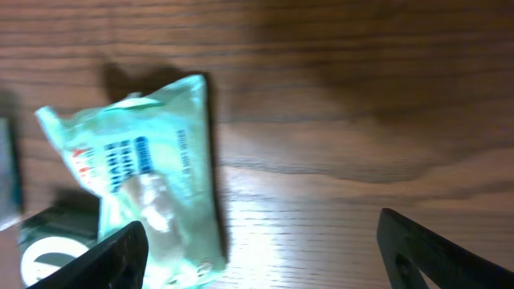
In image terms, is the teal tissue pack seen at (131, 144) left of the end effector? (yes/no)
Yes.

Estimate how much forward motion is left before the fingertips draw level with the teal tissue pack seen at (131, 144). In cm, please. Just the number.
3

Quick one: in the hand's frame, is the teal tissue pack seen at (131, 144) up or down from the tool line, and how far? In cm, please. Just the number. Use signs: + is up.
2

